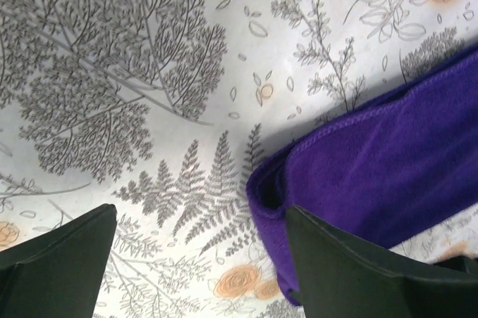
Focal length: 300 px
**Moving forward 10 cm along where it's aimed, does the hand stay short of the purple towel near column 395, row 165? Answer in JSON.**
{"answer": false}

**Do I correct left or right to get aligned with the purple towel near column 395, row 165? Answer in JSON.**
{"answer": "right"}

